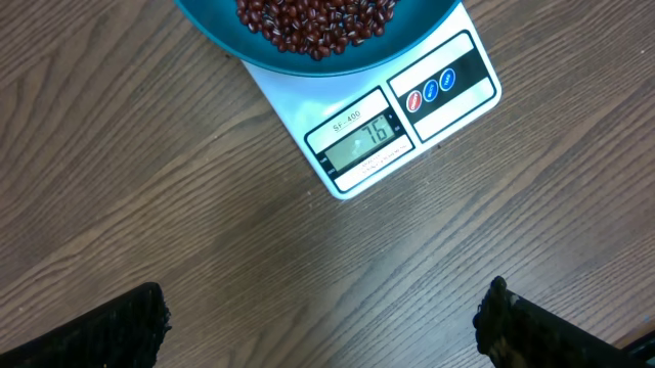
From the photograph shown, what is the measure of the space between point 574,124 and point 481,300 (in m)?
0.17

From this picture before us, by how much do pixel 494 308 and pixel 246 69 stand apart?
0.24 meters

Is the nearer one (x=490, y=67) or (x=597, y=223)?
(x=490, y=67)

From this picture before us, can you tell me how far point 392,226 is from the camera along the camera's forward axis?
28.4 centimetres

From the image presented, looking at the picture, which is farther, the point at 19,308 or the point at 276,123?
the point at 19,308

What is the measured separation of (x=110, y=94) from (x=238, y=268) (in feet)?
0.58

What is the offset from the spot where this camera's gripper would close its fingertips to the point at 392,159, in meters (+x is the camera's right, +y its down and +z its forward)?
(0.050, -0.053, 0.164)

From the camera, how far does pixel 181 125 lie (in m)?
0.27

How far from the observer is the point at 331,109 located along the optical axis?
24.5 centimetres

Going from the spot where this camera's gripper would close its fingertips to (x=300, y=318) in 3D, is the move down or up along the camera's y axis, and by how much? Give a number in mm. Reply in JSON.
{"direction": "down", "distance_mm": 86}

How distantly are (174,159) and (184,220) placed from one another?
2.02 inches

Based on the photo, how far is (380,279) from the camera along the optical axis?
0.958 feet

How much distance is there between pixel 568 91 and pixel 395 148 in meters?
0.15

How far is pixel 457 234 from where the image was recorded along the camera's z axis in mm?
286

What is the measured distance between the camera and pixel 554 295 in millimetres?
297

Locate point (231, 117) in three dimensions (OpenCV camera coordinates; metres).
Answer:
(-0.078, -0.055, 0.266)

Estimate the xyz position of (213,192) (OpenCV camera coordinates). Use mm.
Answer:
(-96, 6, 276)

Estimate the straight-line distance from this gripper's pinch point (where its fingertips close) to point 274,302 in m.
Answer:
0.22

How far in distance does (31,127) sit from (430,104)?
317mm

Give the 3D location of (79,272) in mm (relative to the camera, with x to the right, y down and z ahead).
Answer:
(-217, 76, 286)

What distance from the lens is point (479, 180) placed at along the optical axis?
278 millimetres

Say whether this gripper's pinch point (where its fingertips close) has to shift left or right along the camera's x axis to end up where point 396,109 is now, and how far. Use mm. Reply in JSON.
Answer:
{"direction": "right", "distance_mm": 52}

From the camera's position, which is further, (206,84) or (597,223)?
(597,223)

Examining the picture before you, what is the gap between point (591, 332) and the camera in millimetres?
303

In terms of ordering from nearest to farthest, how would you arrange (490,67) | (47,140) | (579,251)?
(490,67) → (47,140) → (579,251)

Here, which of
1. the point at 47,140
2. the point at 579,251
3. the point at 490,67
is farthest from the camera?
the point at 579,251

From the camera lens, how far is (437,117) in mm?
253
